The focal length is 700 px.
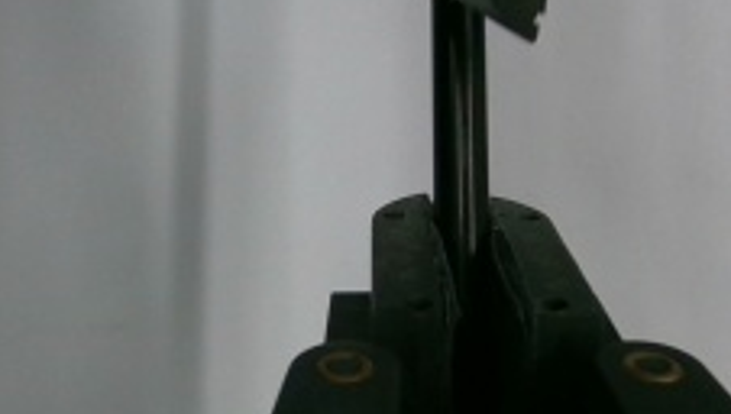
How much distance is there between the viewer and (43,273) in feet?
0.520

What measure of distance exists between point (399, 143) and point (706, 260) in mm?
119

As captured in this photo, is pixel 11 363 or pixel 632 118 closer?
pixel 11 363

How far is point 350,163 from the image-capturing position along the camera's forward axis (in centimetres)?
19.1

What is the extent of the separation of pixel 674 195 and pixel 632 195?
0.060 ft

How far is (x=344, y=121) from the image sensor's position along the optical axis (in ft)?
0.630

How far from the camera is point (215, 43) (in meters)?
0.181

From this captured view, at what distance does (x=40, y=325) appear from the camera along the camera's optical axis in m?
0.157

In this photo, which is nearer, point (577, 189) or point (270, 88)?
point (270, 88)

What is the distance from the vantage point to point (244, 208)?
0.178m

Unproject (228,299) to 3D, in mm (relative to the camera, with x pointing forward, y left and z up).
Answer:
(173, 34, -23)

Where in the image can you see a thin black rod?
(454, 98)

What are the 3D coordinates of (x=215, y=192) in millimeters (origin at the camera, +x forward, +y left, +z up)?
(176, 37, 4)

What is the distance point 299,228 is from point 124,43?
6.2cm

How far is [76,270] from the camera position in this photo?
0.161 m

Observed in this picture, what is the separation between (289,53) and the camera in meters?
0.189

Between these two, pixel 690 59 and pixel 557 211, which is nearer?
pixel 557 211

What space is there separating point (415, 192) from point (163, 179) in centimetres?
6.8
